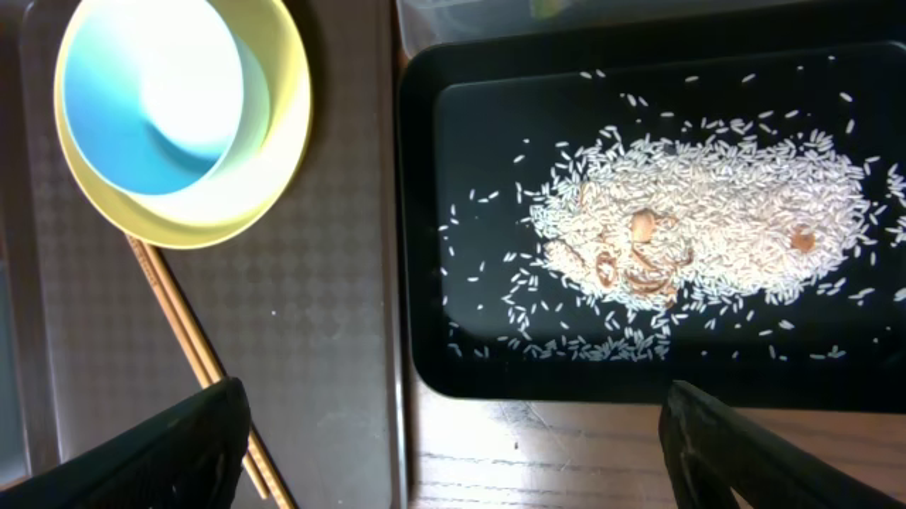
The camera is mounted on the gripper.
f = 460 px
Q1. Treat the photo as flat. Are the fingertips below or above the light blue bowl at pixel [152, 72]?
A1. below

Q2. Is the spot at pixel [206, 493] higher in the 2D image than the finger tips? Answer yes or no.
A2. no

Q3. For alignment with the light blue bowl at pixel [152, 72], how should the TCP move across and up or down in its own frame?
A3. 203 millimetres left, 54 millimetres up

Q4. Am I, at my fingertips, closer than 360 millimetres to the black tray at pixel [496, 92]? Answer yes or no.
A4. yes

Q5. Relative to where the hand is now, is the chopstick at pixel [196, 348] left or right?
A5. left

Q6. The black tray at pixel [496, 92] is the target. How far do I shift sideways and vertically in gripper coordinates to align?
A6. 26 millimetres right, 45 millimetres up

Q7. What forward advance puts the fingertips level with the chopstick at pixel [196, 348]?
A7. 192 millimetres

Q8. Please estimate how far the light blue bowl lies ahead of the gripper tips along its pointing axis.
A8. 257 millimetres

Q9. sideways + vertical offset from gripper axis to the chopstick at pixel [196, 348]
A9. 180 millimetres left, 125 millimetres down

